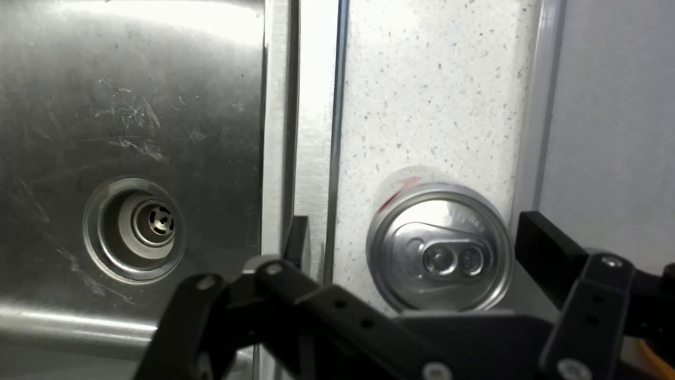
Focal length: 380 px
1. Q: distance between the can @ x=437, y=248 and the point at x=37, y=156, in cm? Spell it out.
Forty-six centimetres
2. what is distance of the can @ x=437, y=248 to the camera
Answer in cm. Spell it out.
Fifteen centimetres
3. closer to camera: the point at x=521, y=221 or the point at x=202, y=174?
The point at x=521, y=221
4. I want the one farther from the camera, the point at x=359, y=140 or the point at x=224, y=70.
The point at x=224, y=70
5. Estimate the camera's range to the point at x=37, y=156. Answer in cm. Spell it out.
Forty-one centimetres
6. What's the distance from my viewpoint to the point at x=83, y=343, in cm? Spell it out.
Forty centimetres
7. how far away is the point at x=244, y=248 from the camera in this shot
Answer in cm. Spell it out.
Forty centimetres
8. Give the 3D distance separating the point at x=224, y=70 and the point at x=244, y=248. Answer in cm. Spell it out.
Eighteen centimetres
